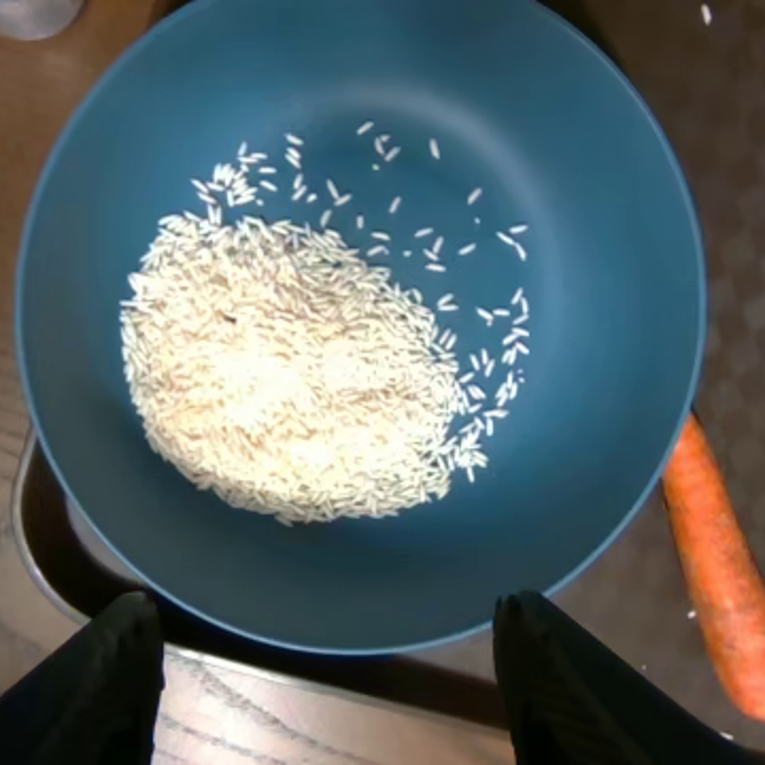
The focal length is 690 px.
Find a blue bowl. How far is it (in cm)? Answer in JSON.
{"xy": [468, 73], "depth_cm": 21.6}
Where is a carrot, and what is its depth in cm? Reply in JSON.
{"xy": [738, 615], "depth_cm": 25.0}
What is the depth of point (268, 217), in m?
0.233
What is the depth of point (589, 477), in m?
0.228
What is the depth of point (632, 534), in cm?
26.7
